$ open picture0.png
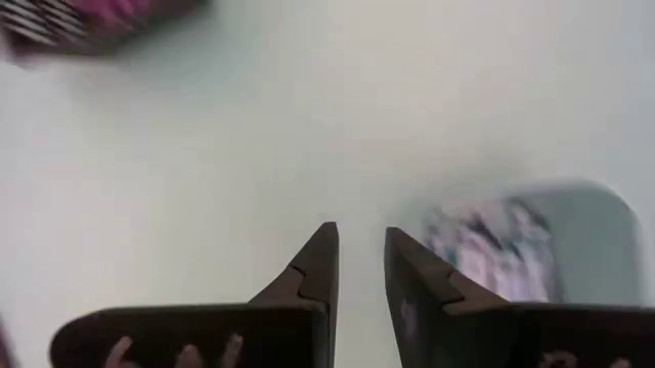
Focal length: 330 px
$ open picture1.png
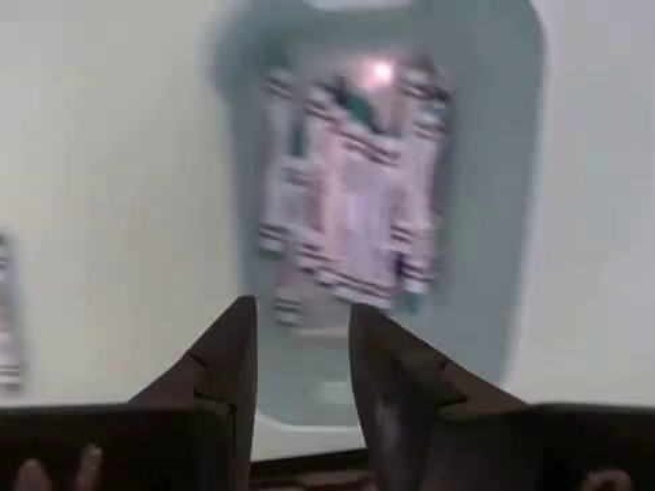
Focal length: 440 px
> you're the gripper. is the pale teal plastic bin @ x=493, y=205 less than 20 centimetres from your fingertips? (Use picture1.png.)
yes
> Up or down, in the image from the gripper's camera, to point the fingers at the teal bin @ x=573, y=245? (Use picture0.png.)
down
